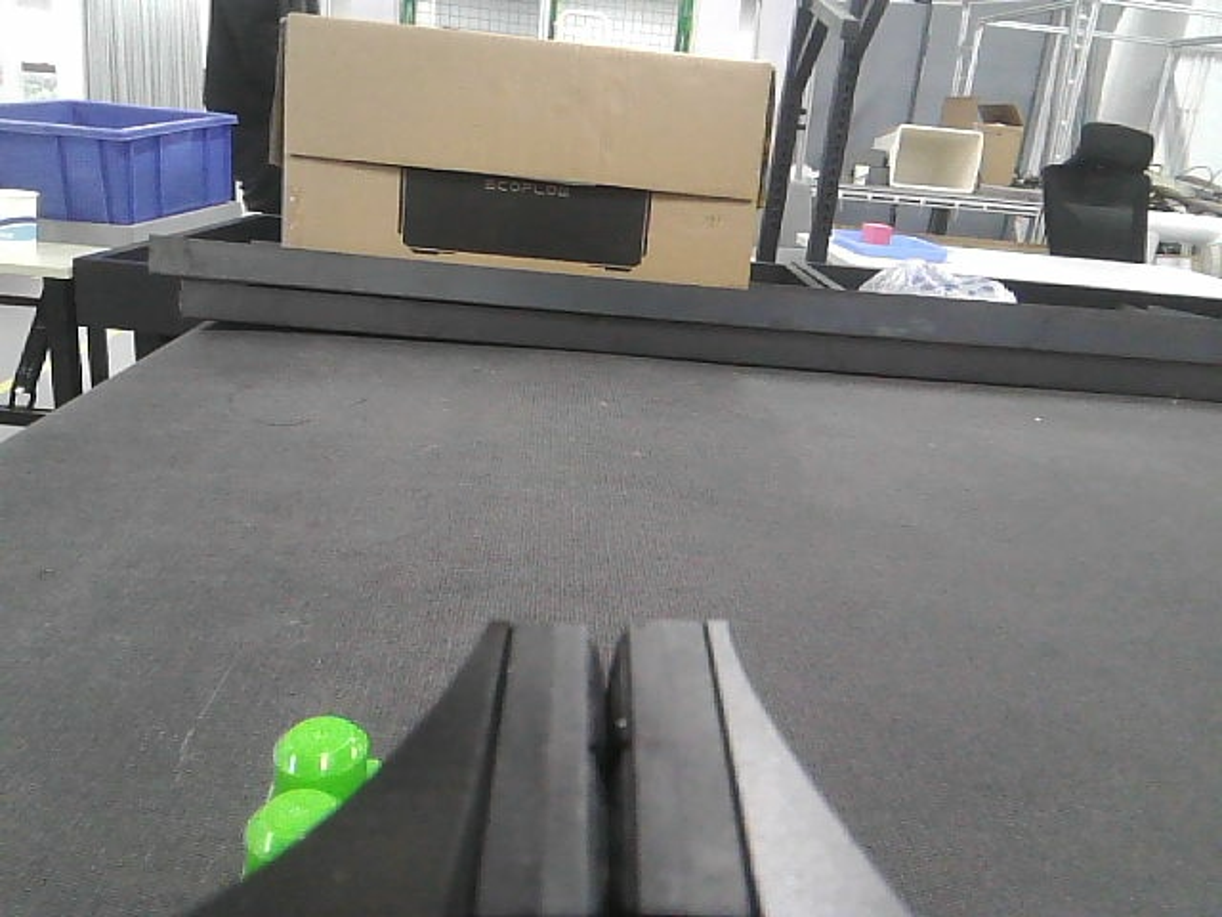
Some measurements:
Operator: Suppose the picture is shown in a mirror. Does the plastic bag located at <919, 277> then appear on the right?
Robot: No
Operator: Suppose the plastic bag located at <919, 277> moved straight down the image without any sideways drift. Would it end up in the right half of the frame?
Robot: Yes
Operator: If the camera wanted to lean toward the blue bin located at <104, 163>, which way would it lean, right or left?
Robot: Left
